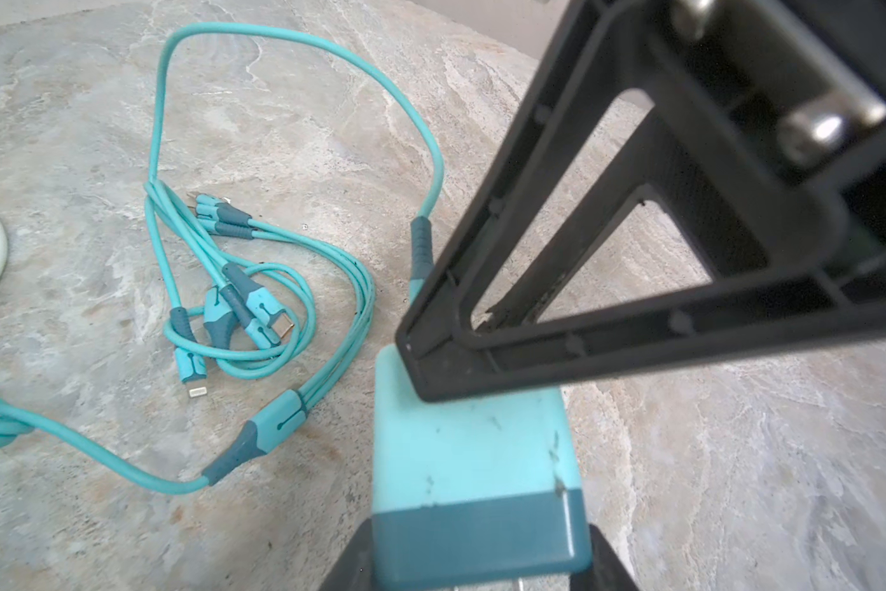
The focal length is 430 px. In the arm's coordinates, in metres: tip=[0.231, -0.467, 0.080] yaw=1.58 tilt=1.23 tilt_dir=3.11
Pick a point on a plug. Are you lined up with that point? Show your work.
Plug: pixel (469, 472)
Spot straight below the gripper: (467, 543)
Offset right in the image ≈ -0.003 m
Offset up in the image ≈ 0.006 m
Image right, in the arm's axes = (cos(yaw), sin(yaw)) = (cos(1.58), sin(1.58)) = (-0.009, 1.000)
Image up, in the arm's axes = (-sin(yaw), cos(yaw)) = (-1.000, -0.009)
Move = offset right × image right + offset up × image up = -0.003 × (-0.009, 1.000) + 0.006 × (-1.000, -0.009) = (-0.006, -0.003) m
New position = tip + move = (0.231, -0.467) + (-0.006, -0.003) = (0.225, -0.470) m
Distance to move = √((-0.006)² + (-0.003)²) = 0.007 m
Lined up (within 0.02 m)? 0.007 < 0.02, so yes
